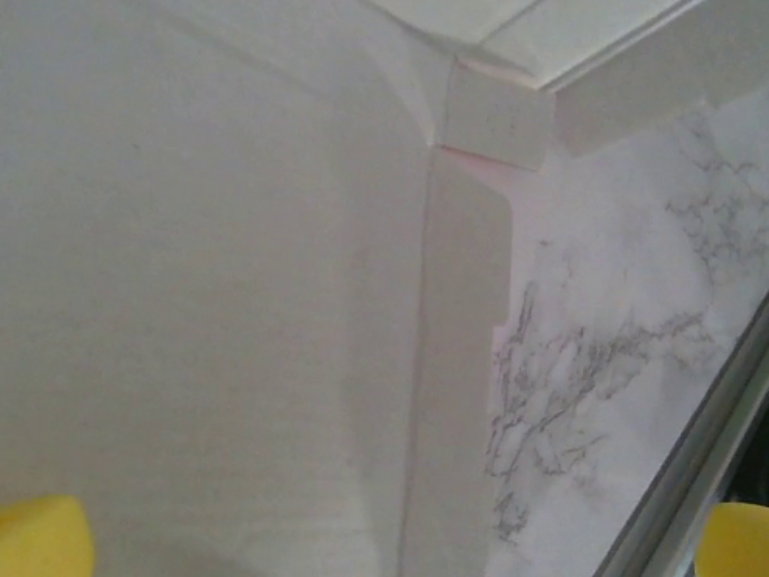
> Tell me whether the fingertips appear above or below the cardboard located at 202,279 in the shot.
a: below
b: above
a
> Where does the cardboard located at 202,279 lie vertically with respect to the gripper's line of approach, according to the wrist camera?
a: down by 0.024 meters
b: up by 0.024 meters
b
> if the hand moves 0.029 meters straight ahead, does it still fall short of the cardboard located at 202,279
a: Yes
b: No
a
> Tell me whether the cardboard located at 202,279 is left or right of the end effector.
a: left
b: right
a
